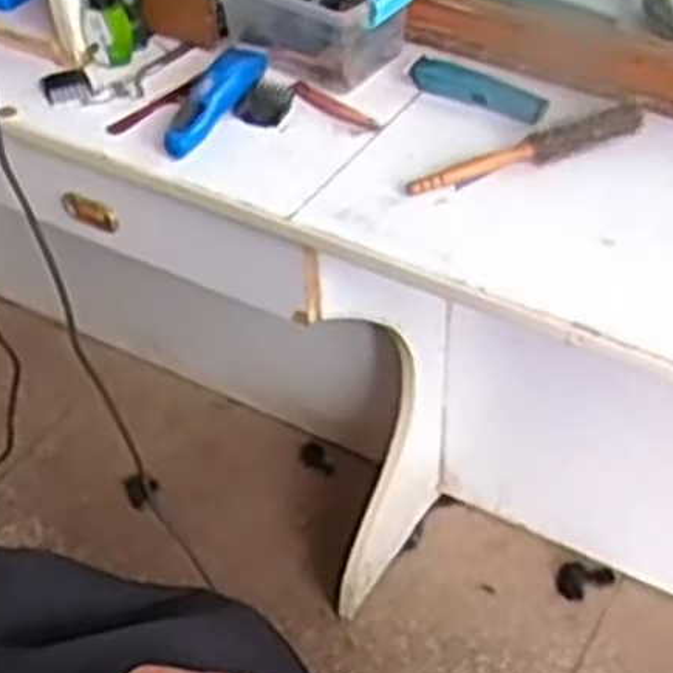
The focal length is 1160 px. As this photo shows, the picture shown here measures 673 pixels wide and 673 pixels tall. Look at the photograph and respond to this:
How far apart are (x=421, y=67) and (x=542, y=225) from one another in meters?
0.275

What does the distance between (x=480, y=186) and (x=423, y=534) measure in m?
0.761

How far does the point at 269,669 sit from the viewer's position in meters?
1.078

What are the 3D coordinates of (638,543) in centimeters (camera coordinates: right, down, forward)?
(42.3, 29.0, 160.6)

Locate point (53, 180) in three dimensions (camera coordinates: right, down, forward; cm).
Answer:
(-29.6, -16.4, 123.9)

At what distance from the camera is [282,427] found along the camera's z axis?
187.6 cm

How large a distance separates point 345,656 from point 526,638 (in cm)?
25.1

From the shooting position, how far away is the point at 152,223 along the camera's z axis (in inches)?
48.31

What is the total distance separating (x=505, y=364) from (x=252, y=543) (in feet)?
1.733

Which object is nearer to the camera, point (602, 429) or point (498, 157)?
point (498, 157)

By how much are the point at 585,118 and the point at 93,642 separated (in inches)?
25.56

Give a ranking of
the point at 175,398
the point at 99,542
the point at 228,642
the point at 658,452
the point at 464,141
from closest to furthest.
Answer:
1. the point at 228,642
2. the point at 464,141
3. the point at 658,452
4. the point at 99,542
5. the point at 175,398

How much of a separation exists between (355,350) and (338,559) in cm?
29.8

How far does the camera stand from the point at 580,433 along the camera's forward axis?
4.978 feet

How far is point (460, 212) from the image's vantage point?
1.052 m

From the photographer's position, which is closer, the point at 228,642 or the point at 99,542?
the point at 228,642

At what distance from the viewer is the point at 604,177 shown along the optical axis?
3.539 ft

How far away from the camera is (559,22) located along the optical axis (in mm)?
1202

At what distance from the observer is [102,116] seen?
120.1cm

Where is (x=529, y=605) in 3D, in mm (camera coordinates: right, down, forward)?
(272, 379, 1621)

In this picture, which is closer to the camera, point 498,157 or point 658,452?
point 498,157

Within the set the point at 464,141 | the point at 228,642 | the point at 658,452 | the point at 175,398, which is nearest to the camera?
the point at 228,642

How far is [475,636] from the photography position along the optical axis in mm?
1600
